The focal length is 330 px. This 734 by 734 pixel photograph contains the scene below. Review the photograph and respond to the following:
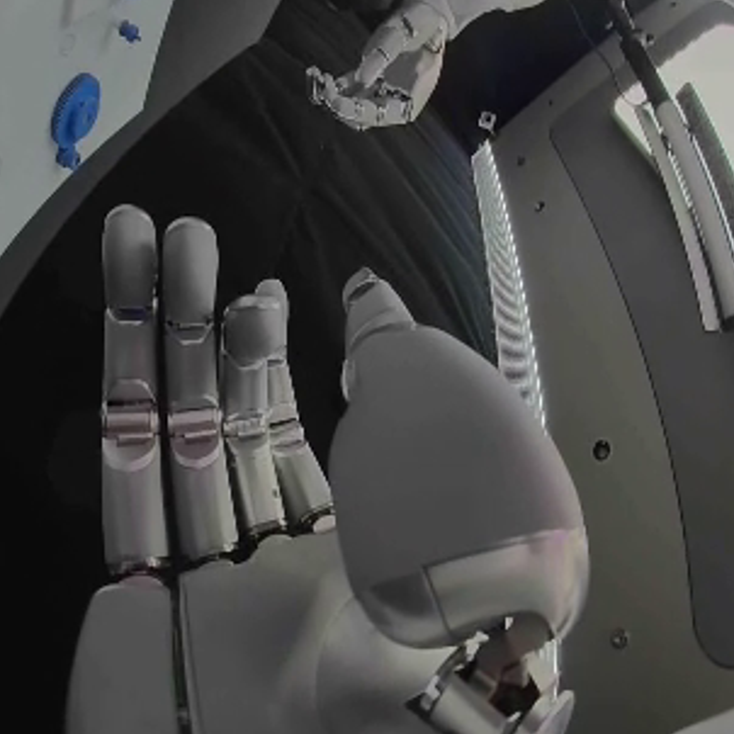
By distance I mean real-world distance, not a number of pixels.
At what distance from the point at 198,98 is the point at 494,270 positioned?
1.974m

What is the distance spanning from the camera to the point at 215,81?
75.9 cm

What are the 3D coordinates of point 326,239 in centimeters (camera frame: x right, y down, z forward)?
(-12.6, -32.7, 100.2)

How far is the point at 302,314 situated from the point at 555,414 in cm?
146.9

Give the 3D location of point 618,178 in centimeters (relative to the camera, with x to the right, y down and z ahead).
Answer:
(158.5, -90.1, 155.0)

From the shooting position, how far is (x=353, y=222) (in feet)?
3.709

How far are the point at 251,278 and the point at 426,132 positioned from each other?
6.049 ft

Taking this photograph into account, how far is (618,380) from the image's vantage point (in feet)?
4.544

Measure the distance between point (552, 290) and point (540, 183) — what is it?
75.0 cm

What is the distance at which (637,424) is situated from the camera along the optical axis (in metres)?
1.260

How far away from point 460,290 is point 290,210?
107.2cm

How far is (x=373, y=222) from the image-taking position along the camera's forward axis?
1229 mm

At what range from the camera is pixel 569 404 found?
1572mm

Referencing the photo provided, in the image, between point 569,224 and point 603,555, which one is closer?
point 603,555

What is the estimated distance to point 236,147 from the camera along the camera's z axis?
79.4cm

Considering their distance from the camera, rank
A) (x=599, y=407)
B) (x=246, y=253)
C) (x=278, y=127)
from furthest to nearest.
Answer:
(x=599, y=407) → (x=278, y=127) → (x=246, y=253)

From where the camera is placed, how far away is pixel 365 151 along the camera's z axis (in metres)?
1.329

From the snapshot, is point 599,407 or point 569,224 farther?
point 569,224

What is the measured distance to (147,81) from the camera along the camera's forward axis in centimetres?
28.8

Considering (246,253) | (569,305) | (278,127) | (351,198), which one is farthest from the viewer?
(569,305)

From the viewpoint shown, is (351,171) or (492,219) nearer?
(351,171)

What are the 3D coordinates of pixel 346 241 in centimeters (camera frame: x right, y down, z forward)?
(-6.8, -34.2, 107.4)

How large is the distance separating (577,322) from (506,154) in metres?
1.461
